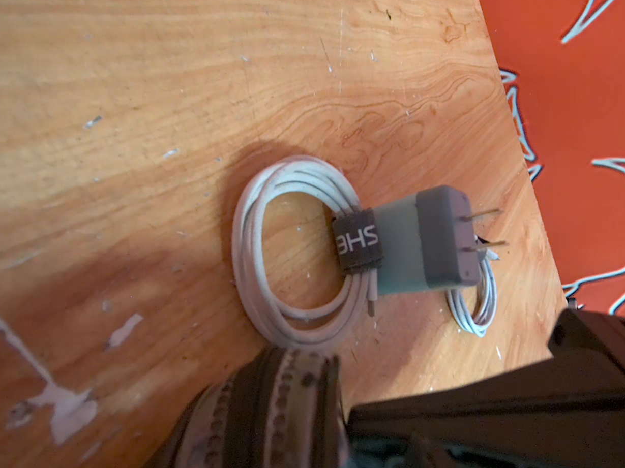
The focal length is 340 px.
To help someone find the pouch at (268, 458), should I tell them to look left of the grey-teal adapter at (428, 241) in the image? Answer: Yes
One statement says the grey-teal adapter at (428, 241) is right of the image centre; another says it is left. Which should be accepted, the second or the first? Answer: The first
